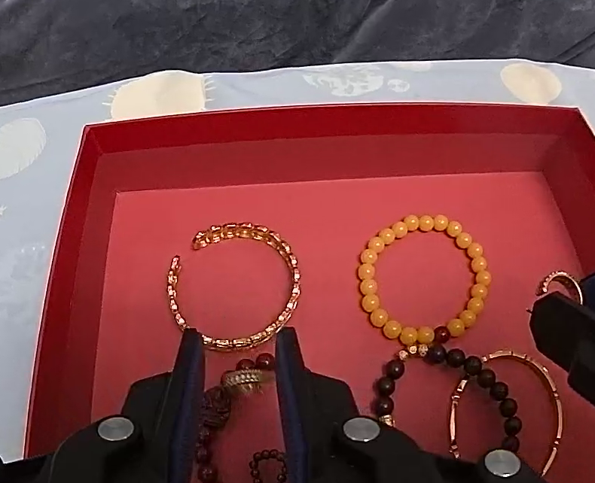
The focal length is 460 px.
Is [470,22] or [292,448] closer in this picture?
[292,448]

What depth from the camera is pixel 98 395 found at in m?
0.17

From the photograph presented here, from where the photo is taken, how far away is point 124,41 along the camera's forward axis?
1.920 feet

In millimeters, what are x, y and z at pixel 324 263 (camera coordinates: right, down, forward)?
(12, 10, 203)

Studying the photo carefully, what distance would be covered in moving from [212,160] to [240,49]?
0.51 m

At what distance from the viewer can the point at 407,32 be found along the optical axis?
661 millimetres

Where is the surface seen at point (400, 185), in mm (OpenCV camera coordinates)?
(51, -27, 226)

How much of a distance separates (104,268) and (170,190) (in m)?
0.05

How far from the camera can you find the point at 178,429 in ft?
0.26

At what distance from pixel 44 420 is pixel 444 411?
0.15 metres

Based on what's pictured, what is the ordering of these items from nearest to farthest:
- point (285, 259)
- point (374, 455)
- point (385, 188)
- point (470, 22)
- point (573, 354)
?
point (374, 455) < point (573, 354) < point (285, 259) < point (385, 188) < point (470, 22)

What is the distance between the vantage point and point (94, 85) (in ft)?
2.06

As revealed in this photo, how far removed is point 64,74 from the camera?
0.60 meters

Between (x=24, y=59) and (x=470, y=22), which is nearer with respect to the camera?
(x=24, y=59)

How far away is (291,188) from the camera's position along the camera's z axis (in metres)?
0.22

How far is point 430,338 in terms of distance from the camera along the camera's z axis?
182 mm

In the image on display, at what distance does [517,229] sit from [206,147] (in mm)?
156

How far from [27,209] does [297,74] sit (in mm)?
175

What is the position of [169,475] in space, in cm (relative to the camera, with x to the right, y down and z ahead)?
(-2.0, 4.0, 6.9)

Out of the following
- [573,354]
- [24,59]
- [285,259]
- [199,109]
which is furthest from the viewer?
[24,59]

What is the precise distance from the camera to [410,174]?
22.8 centimetres

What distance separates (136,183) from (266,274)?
78mm

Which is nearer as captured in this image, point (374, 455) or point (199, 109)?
point (374, 455)
